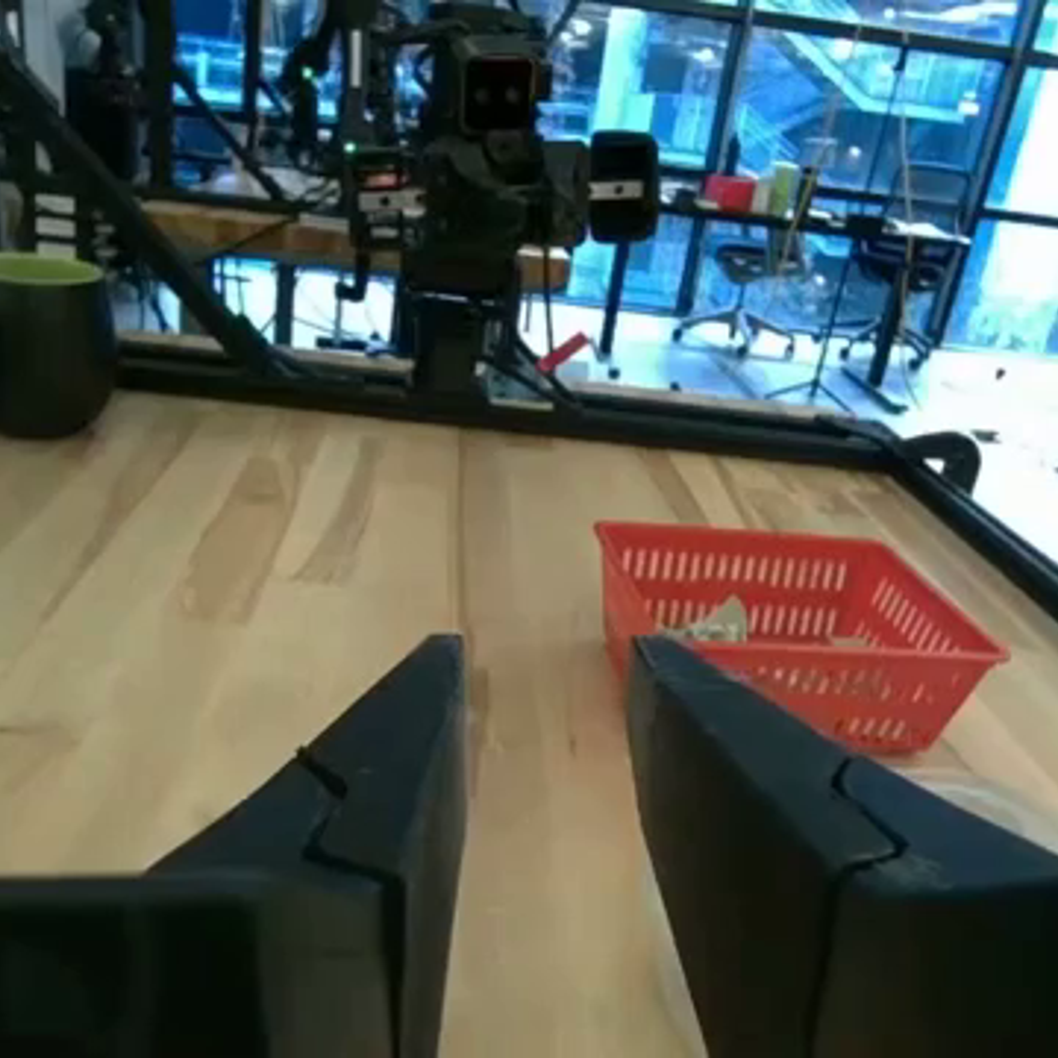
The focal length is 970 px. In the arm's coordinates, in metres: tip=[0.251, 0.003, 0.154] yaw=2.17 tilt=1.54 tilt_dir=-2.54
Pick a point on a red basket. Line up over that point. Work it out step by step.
Red basket: at (877, 700)
Going straight down, the gripper lands: below the picture
Offset right in the picture: about 0.162 m
Offset up in the picture: about 0.237 m
Picture right, in the arm's axes = (cos(yaw), sin(yaw)) = (cos(2.17), sin(2.17)) = (-0.564, 0.826)
Picture up, in the arm's axes = (-sin(yaw), cos(yaw)) = (-0.826, -0.564)
Move = offset right * picture right + offset up * picture up = 0.162 * (-0.564, 0.826) + 0.237 * (-0.826, -0.564) = (-0.287, 0.000) m
Target = tip + move = (0.251, 0.003) + (-0.287, 0.000) = (-0.036, 0.003) m
Length of the move = sqrt((-0.287)^2 + 0.000^2) = 0.287 m
Already lined up (within 0.02 m)? 0.287 >= 0.02, so no
